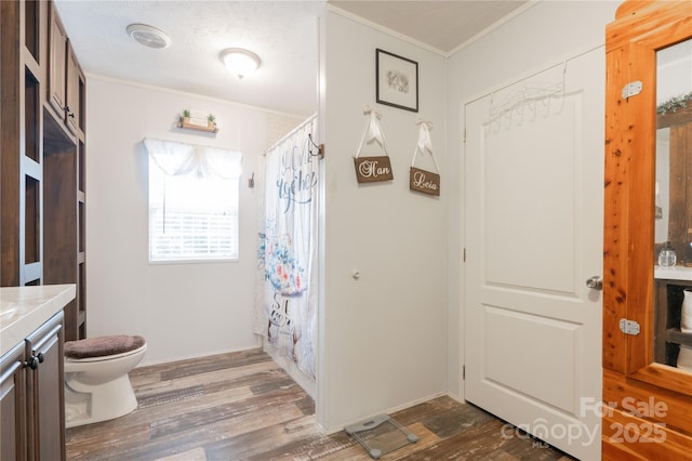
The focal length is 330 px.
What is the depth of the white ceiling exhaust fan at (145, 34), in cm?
219.9
